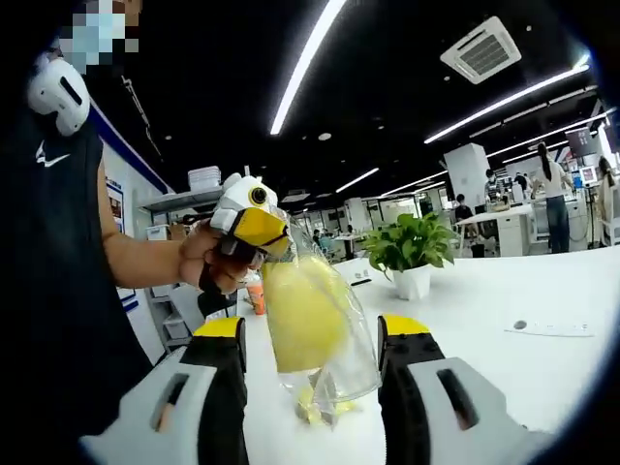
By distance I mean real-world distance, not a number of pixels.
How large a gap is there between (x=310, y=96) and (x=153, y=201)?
7.733 ft

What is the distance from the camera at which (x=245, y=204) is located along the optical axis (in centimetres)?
24.2

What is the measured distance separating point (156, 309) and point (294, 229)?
2646 mm

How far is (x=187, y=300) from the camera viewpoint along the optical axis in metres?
1.142

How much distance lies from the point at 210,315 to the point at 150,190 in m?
2.242

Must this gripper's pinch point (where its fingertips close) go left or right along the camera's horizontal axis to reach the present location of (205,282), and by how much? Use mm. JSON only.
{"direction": "left", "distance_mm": 149}

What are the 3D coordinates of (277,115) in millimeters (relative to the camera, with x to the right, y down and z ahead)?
(-439, -1471, 2348)

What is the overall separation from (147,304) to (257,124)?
281.5cm

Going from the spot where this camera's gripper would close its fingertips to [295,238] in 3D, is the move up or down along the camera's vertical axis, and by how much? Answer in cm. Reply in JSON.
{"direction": "up", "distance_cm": 4.9}

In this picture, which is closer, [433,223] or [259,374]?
[259,374]

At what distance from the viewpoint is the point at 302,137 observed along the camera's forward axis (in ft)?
10.826

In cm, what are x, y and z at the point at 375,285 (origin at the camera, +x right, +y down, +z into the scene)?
(32.1, 28.4, 96.2)

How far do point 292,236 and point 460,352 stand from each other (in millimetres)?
457

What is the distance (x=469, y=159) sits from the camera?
3944 mm

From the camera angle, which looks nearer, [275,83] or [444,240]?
[444,240]

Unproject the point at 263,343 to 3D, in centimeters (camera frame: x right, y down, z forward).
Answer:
(-16.1, 38.3, 59.0)

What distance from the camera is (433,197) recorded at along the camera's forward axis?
5.118 metres

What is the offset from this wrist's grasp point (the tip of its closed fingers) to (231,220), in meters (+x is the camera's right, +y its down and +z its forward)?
(-0.083, -0.063, 0.045)

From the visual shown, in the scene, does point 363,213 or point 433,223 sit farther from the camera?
point 363,213

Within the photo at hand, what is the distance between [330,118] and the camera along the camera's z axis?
2.883 meters

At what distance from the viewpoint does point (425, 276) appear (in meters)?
0.642

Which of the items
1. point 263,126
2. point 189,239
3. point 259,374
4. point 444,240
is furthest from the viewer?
point 263,126

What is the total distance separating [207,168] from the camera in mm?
2197

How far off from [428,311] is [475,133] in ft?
17.924

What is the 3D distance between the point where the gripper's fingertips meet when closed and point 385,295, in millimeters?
760

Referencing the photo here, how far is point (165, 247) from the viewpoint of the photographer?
254 mm

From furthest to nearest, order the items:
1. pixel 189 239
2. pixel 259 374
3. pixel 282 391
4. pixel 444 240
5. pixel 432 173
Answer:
1. pixel 432 173
2. pixel 444 240
3. pixel 259 374
4. pixel 282 391
5. pixel 189 239
